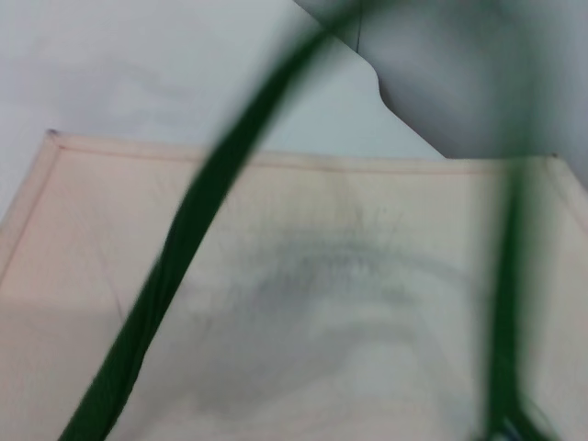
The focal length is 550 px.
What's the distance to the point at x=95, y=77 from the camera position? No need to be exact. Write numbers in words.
forty-seven centimetres
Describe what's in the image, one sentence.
A blurry green strap loops in front of a cream fabric panel with stitched edges, with white and grey surfaces behind it.
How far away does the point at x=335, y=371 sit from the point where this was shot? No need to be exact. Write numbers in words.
thirty centimetres
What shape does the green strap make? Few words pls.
A curved loop, like an arch
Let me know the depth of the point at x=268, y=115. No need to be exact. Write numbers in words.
forty-four centimetres
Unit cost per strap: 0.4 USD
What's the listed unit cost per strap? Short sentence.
The listed unit cost is 0.4 USD per strap.
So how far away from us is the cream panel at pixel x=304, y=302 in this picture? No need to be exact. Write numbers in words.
thirty-two centimetres
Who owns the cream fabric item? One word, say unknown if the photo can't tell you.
Unknown
